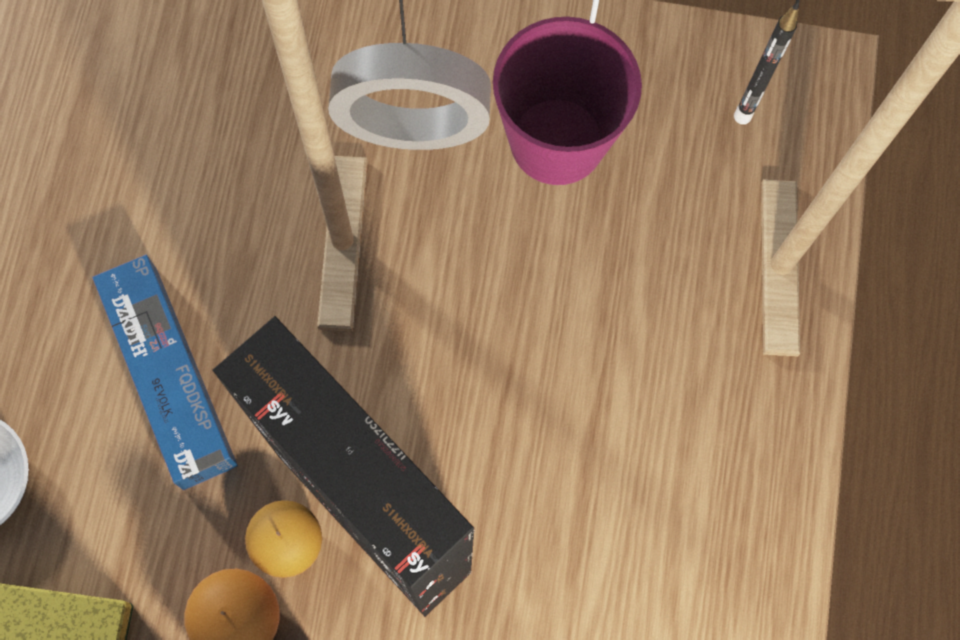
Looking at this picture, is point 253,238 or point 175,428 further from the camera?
point 253,238

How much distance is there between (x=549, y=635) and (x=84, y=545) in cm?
38.9

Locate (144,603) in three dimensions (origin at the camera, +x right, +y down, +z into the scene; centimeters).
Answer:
(-27.3, 23.0, 103.0)

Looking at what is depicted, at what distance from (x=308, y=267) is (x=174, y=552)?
268mm

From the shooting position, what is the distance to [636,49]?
3.869ft

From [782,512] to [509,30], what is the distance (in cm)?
50.2

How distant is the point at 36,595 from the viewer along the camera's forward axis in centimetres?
100.5

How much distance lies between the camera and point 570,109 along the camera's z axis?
0.797m

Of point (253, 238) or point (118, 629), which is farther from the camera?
point (253, 238)

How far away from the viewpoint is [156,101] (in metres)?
1.157

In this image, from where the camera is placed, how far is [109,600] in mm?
1005

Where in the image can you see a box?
(350, 465)

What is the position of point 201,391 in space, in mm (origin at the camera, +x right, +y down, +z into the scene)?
(-229, 59, 1040)

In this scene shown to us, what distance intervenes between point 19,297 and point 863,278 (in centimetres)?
143.8

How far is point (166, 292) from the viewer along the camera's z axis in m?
1.102

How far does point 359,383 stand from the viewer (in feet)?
3.559

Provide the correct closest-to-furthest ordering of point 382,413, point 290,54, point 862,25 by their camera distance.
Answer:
point 290,54, point 382,413, point 862,25

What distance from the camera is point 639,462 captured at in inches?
42.07
